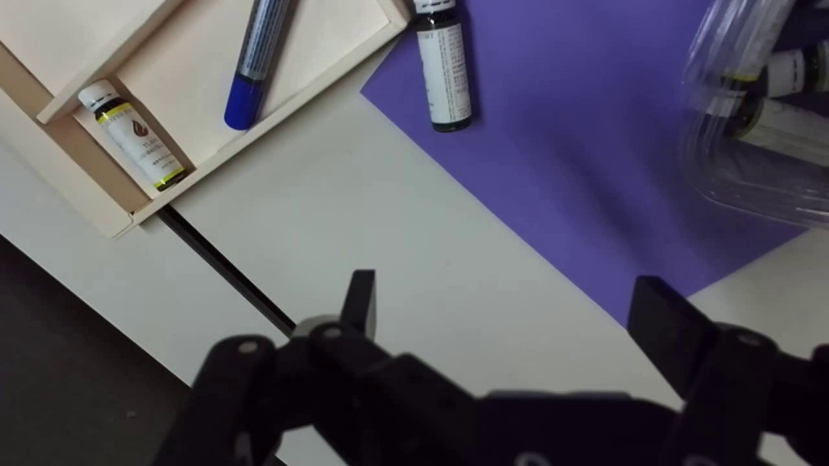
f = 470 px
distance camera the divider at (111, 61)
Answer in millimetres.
The divider at (111, 61) sits about 310 mm away.
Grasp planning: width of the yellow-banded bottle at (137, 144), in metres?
Probably around 0.024 m.
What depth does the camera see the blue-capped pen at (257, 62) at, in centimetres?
Depth: 28.9 cm.
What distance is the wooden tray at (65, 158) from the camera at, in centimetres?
About 33.8 cm.
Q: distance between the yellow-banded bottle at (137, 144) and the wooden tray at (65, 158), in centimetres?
About 5.8 cm.
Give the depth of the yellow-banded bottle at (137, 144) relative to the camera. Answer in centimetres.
Its depth is about 32.9 cm.
